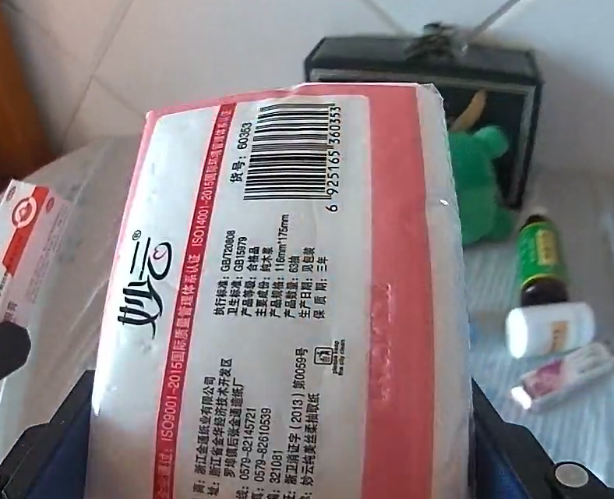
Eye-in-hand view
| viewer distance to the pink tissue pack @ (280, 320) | 9.4 centimeters |
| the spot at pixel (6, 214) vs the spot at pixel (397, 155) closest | the spot at pixel (397, 155) |
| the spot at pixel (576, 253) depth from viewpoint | 50.1 centimeters |
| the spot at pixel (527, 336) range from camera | 38.7 centimeters |
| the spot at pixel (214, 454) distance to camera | 8.5 centimeters |
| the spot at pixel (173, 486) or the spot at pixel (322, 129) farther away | the spot at pixel (322, 129) |
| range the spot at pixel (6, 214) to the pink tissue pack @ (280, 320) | 13.5 centimeters |
